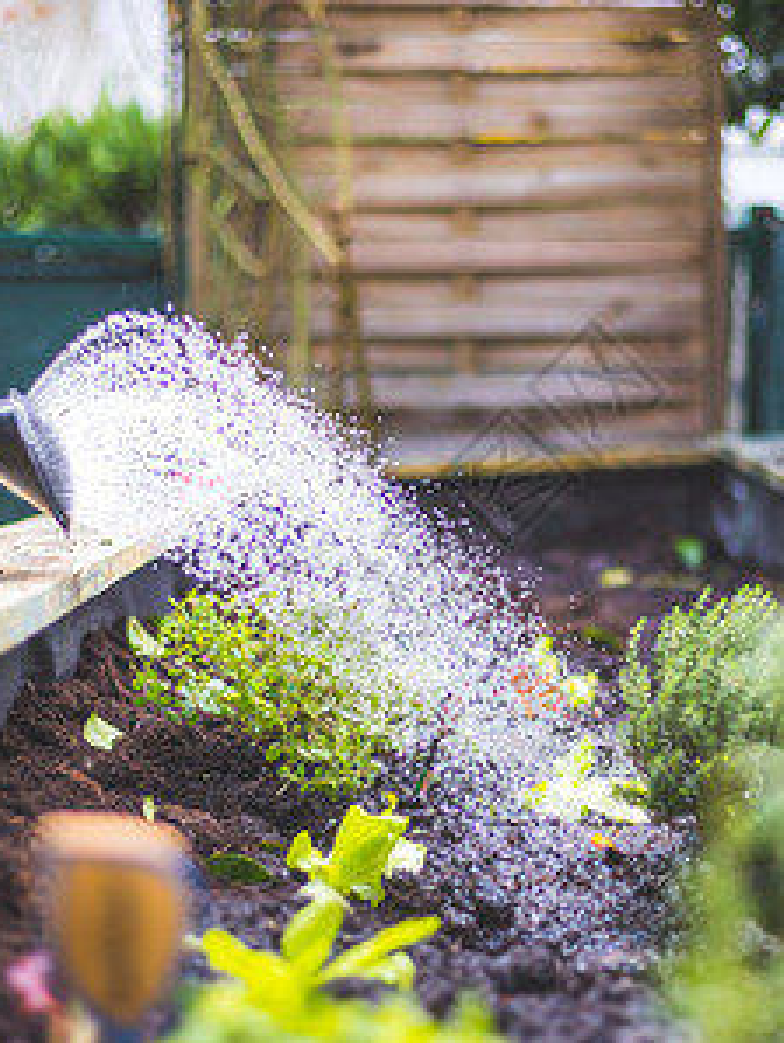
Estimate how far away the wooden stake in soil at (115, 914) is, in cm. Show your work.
Endpoints: (95, 811), (114, 1042)
Actual size ≈ 15.7 cm
Apparent size = √((114 - 95)² + (1042 - 811)²) = 232 px
Focal length ≈ 1450 px
Distance from the camera = focal length · actual size / apparent size = 1450 · 15.7 / 232 = 98.1 cm
